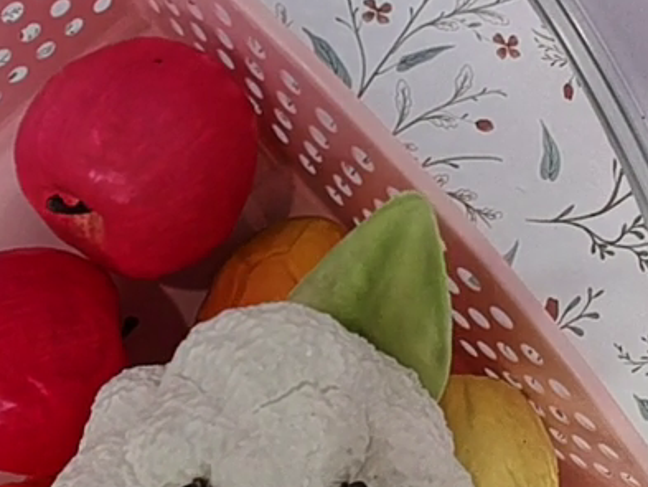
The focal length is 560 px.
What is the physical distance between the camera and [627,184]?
0.24 m

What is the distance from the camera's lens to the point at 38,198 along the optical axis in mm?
155

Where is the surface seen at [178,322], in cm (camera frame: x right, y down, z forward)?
(-5.5, 3.1, 20.9)

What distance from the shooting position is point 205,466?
81mm

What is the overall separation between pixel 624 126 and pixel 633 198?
1.53 inches

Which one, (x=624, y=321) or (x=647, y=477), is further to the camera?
(x=624, y=321)

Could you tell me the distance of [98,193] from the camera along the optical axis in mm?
145

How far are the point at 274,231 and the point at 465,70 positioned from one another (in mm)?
117

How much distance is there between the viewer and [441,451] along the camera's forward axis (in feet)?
0.32

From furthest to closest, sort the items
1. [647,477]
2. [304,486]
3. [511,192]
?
[511,192] > [647,477] > [304,486]

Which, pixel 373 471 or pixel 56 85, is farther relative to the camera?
pixel 56 85

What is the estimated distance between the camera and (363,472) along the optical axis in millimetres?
88

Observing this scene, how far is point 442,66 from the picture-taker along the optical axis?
0.769 ft

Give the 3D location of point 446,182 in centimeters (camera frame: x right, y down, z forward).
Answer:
(5.1, -2.5, 22.9)

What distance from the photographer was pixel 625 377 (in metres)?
0.23

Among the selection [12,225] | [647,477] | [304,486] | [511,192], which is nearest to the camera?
[304,486]

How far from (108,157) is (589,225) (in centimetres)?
20.0

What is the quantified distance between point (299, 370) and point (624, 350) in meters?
0.20

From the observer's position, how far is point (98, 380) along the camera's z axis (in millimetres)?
145

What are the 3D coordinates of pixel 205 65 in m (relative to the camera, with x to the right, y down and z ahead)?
(-0.034, -0.052, 0.155)

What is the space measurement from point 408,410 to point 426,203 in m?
0.04

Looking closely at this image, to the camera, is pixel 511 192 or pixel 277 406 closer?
pixel 277 406
